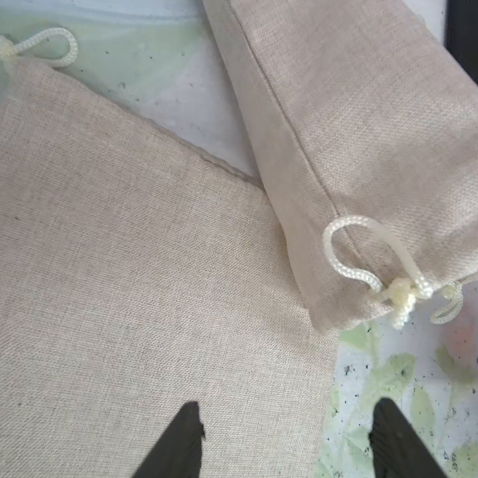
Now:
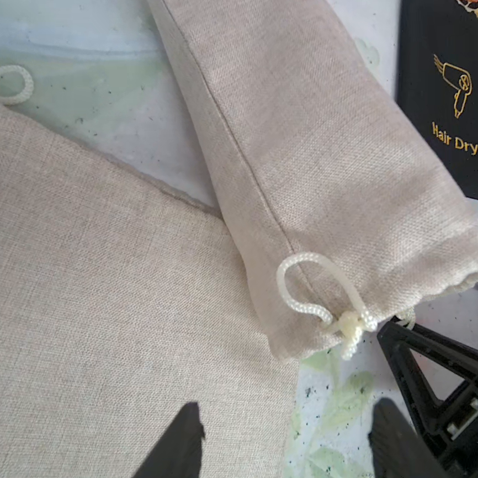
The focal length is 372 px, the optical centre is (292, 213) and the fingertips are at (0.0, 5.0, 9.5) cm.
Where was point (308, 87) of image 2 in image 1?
[357, 42]
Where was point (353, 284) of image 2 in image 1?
[406, 249]
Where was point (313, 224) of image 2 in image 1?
[361, 188]
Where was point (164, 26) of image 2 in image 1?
out of view
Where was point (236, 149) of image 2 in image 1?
[279, 111]
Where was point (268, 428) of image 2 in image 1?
[306, 403]
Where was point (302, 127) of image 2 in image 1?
[350, 84]
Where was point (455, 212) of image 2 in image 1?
out of view
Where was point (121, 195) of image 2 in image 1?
[162, 160]
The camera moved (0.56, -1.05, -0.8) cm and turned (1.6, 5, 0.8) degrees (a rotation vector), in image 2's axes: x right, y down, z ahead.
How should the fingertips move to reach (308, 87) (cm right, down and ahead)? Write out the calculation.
In image 1: (357, 42)
Lens distortion: small
Without the rotation = (357, 42) rotated by (-1.6, -5, -0.8) degrees = (321, 56)
Shift in y = 56 - 87 = -31 px
Pixels from centre = 56 - 213 = -157 px
Depth = (focal length × move down - pixels from centre × move ahead) / shift = (372 × (-1.05) - (-157) × (-0.8)) / (-31) = (-390.6 - 125.6) / (-31) = -516.2 / (-31) = 16.7 cm
Right of the camera ≈ 0.7 cm
Down from the camera ≈ -5.3 cm
Offset = (right, down, depth) - fingertips = (0.7, -5.3, 16.7) - (0.0, 5.0, 9.5) = (0.7, -10.3, 7.2) cm
Is that point where the fingertips would close? no
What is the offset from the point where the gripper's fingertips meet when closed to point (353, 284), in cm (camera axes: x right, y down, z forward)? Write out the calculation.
In image 1: (406, 249)
Lens distortion: small
Without the rotation = (406, 249) rotated by (-1.6, -5, -0.8) degrees = (372, 257)
Shift in y = 257 - 284 = -27 px
Pixels from centre = 257 - 213 = 44 px
Depth = (focal length × move down - pixels from centre × move ahead) / shift = (372 × (-1.05) - 44 × (-0.8)) / (-27) = (-390.6 - (-35.2)) / (-27) = -355.4 / (-27) = 13.2 cm
Right of the camera = (x - centre x) × depth / focal length = (353 - 292) × 13.2 / 372 = 2.2 cm
Down from the camera = (y - centre y) × depth / focal length = (284 - 213) × 13.2 / 372 = 2.5 cm
Offset = (right, down, depth) - fingertips = (2.2, 2.5, 13.2) - (0.0, 5.0, 9.5) = (2.2, -2.5, 3.7) cm
Is that point where the fingertips would close? no
